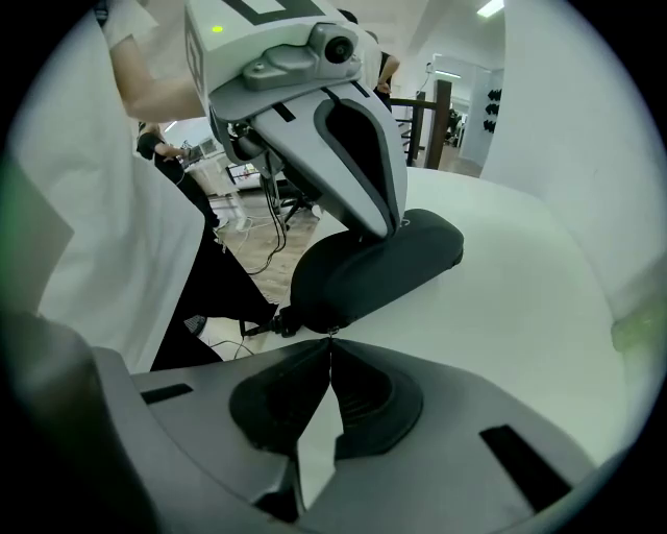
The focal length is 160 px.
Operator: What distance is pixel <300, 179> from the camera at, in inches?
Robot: Around 3.9 inches.
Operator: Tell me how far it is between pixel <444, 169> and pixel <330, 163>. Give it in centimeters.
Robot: Around 302.6 centimeters.
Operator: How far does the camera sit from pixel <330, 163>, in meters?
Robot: Around 0.091 meters.
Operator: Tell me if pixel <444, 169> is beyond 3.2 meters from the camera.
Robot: No.
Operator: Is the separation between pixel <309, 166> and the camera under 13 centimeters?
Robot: Yes.
